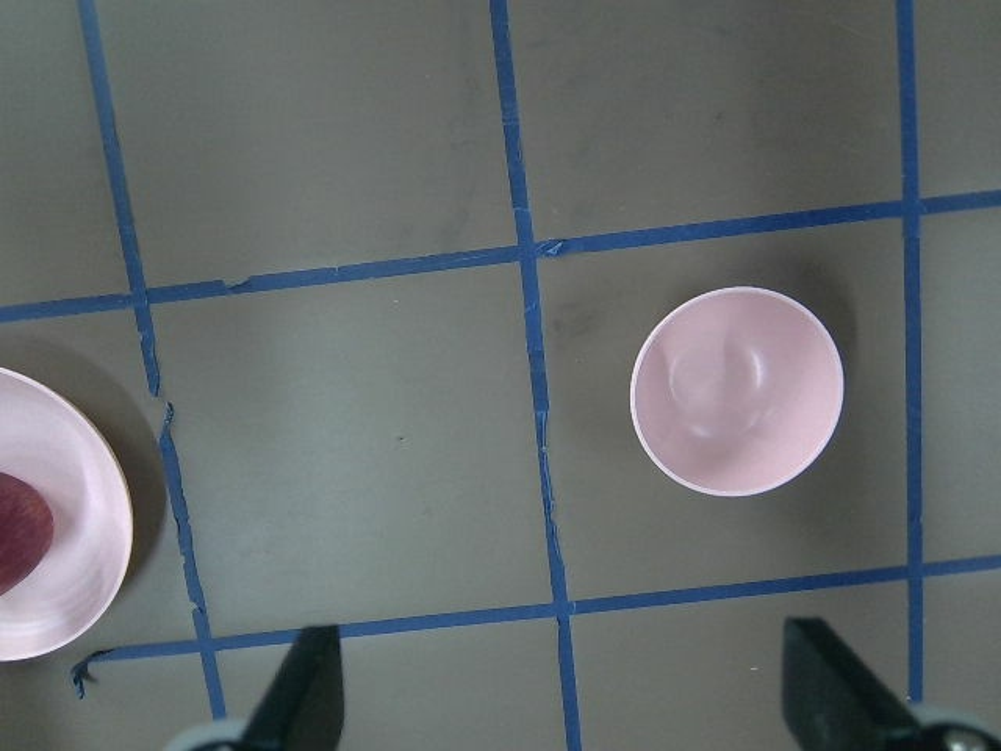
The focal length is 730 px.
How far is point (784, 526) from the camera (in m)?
0.47
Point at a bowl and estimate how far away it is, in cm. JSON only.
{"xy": [739, 379], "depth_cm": 45.1}
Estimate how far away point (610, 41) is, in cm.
42.1
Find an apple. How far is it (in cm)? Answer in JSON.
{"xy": [25, 517], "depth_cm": 43.7}
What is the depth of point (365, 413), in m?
0.46
